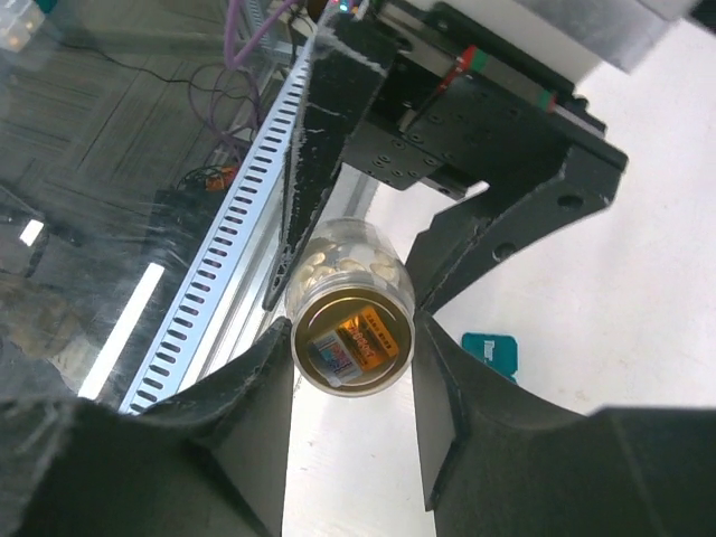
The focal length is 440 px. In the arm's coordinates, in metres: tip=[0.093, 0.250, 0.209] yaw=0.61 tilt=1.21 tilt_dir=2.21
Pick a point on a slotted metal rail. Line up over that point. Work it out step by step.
Slotted metal rail: pixel (225, 235)
Where the gripper would land: (355, 323)
Offset right in the image ≈ -0.133 m
Offset up in the image ≈ 0.121 m
Image right, in the arm's axes = (cos(yaw), sin(yaw)) = (cos(0.61), sin(0.61)) = (0.820, 0.573)
Image up, in the arm's axes = (-sin(yaw), cos(yaw)) = (-0.573, 0.820)
Move = offset right × image right + offset up × image up = -0.133 × (0.820, 0.573) + 0.121 × (-0.573, 0.820) = (-0.178, 0.023) m
Target = tip + move = (0.093, 0.250) + (-0.178, 0.023) = (-0.085, 0.273) m
Distance to move = √((-0.178)² + 0.023²) = 0.179 m
Lined up before the move (within 0.02 m)? 0.179 ≥ 0.02, so no
